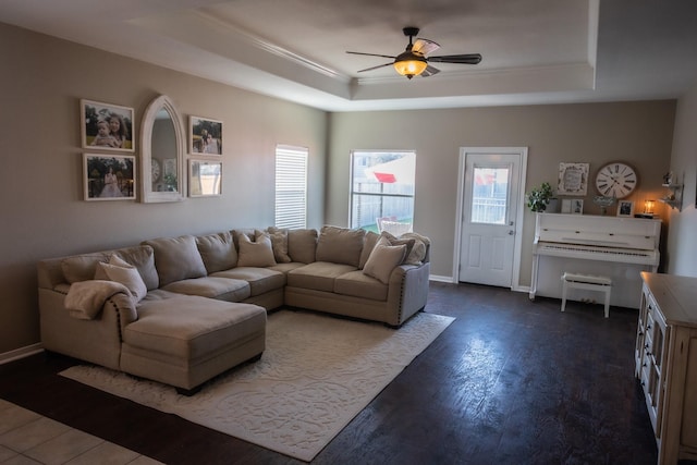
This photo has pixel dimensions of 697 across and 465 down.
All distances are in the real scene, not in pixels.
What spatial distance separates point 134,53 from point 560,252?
17.1 feet

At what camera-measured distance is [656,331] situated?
9.89 ft

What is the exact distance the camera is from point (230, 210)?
6027 millimetres

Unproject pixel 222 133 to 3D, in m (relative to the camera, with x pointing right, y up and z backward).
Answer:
(-1.52, 1.20, -5.76)

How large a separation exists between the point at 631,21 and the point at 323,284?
355 centimetres

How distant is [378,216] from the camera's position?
784 cm

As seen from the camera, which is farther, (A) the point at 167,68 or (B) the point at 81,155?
(A) the point at 167,68

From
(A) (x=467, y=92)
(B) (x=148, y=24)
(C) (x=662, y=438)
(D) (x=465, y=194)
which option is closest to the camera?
(C) (x=662, y=438)

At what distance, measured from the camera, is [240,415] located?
10.1ft

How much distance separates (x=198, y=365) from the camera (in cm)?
329

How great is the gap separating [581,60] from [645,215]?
6.72 ft

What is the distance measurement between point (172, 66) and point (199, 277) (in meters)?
2.18

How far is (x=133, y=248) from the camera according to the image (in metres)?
4.31

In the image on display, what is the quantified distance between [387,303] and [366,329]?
1.11 ft

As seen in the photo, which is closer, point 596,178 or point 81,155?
point 81,155

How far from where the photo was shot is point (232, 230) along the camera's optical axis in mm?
5727

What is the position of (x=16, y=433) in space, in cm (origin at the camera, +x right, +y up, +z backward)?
(-195, -118, -280)

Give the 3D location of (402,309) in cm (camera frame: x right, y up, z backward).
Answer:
(55, -79, -487)

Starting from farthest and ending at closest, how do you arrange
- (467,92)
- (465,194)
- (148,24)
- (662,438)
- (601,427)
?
(465,194) → (467,92) → (148,24) → (601,427) → (662,438)

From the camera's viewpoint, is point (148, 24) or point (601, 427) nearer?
point (601, 427)

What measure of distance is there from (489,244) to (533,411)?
12.7 feet

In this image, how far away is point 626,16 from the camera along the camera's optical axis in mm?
2873

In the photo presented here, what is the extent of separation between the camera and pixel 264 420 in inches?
119
